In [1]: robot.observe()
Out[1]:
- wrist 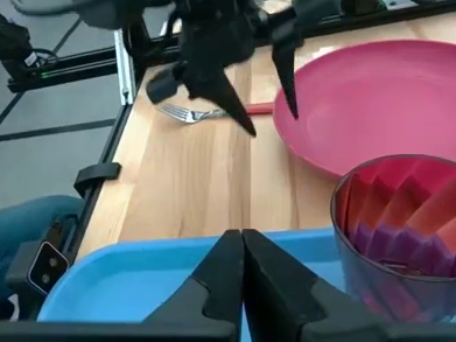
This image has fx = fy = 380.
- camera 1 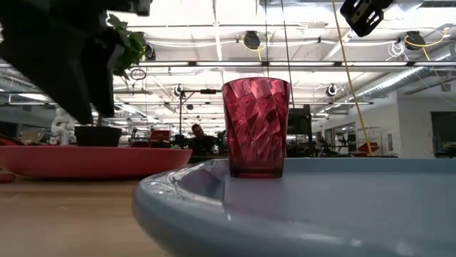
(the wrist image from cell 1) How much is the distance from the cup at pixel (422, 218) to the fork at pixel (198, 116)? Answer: 33.1 centimetres
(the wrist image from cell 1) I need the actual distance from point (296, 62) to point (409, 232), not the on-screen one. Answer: 36.3 centimetres
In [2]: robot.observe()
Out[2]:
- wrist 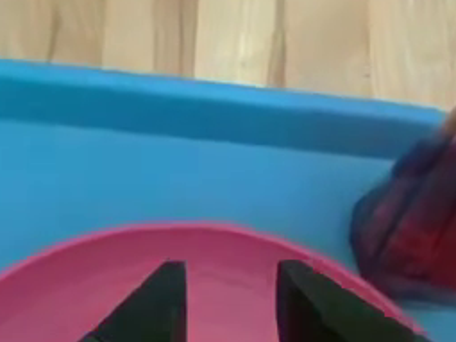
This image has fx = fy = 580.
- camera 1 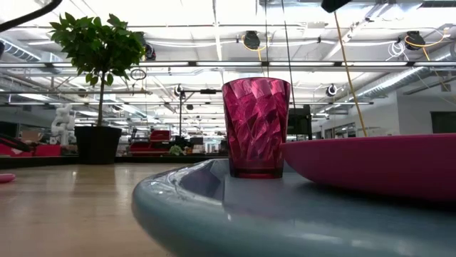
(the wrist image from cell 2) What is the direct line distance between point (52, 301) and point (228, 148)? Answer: 10.7 centimetres
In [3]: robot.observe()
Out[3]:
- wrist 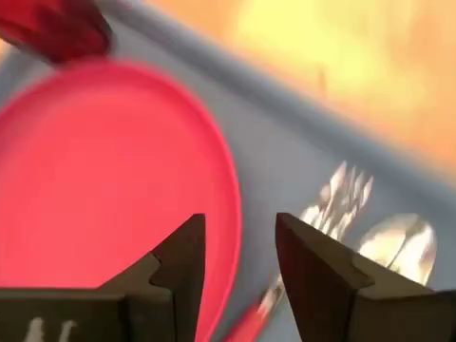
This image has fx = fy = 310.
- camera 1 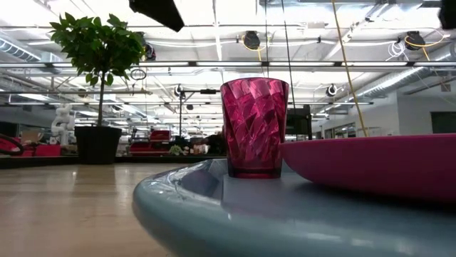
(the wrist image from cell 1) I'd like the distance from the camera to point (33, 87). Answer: 69.4 centimetres
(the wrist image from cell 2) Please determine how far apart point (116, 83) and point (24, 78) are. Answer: 4.0 centimetres
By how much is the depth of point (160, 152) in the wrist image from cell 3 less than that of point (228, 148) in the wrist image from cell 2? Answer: 5.2 centimetres
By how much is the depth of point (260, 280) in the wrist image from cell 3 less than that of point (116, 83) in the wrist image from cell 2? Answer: 6.3 centimetres
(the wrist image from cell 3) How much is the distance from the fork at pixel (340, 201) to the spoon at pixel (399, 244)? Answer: 3.7 centimetres
